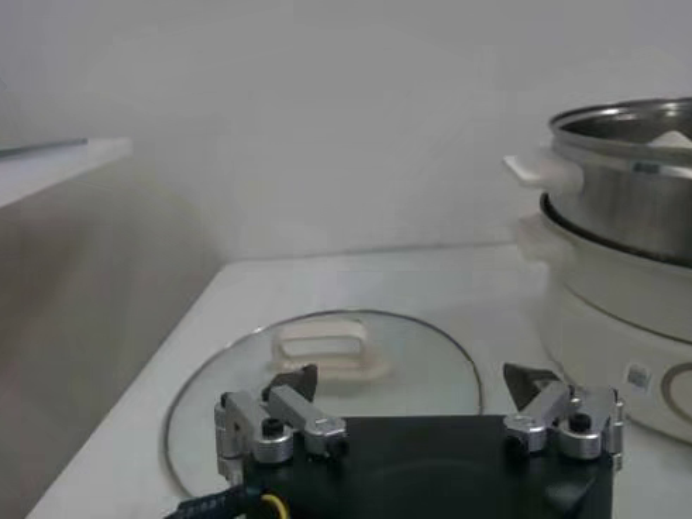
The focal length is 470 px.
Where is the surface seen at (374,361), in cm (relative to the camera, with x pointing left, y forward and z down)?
(-2.6, 42.1, 9.3)

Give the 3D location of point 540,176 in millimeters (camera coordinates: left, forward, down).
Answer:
(-148, 342, -62)

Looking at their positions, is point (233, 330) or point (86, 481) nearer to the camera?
point (86, 481)

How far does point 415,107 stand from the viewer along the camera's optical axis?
0.649 metres

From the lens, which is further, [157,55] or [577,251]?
[157,55]

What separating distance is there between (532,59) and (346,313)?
1.381ft

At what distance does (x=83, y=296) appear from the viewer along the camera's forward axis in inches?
31.55

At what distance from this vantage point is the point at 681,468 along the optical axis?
1.011 ft

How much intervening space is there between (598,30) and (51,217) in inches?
32.95

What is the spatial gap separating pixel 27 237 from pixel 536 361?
769 mm

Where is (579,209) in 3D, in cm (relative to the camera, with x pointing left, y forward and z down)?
(-17.8, 34.0, -3.8)

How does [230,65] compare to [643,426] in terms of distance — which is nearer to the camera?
[643,426]

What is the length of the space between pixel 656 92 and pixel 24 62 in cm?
86.6

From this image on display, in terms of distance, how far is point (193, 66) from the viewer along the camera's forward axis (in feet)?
2.140

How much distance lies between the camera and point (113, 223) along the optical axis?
29.48 inches

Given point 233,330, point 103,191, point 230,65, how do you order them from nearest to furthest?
point 233,330
point 230,65
point 103,191

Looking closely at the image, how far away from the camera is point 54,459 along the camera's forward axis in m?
0.948

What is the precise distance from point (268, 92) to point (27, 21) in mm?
320

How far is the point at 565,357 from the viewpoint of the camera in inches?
15.60

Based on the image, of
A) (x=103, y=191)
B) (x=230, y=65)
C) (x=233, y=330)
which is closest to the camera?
(x=233, y=330)

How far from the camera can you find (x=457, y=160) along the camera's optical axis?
0.674 m

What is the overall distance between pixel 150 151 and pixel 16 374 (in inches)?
19.58

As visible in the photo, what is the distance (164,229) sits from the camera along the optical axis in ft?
2.454
